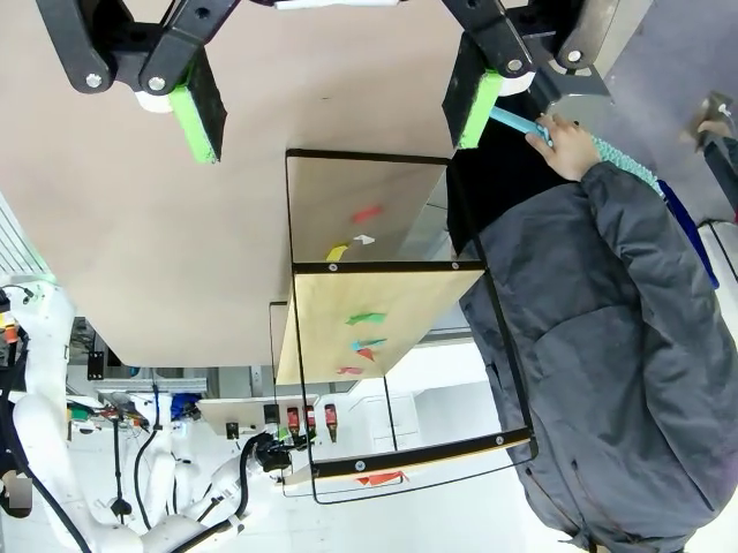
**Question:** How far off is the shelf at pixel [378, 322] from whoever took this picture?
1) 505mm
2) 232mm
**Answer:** 1)

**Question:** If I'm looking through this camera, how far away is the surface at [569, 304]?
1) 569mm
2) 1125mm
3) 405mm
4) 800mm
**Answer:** 1)

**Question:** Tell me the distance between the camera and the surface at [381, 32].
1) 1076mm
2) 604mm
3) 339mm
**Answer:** 3)

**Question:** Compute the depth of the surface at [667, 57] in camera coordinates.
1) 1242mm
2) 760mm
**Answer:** 1)

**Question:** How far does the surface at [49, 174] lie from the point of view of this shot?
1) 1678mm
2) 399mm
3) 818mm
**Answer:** 2)

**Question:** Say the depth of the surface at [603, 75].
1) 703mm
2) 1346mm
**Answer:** 2)

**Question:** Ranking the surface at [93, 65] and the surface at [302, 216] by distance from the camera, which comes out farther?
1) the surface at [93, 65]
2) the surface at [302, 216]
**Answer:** 2)

